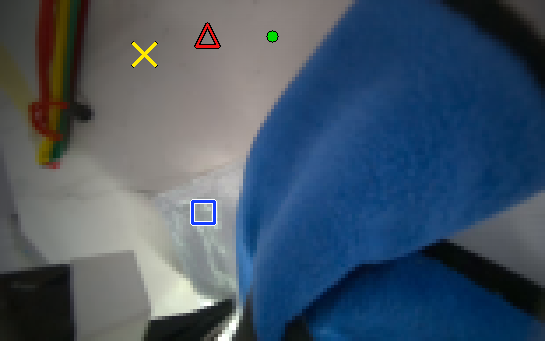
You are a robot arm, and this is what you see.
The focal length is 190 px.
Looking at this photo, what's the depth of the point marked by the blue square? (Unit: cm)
About 15.2cm.
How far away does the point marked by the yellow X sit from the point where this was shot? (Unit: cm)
About 14.1cm.
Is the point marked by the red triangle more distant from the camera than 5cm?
Yes.
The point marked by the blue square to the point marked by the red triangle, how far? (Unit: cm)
About 11.5cm.
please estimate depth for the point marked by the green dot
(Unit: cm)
About 10.1cm.
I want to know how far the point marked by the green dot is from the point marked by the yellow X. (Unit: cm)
About 10.4cm.
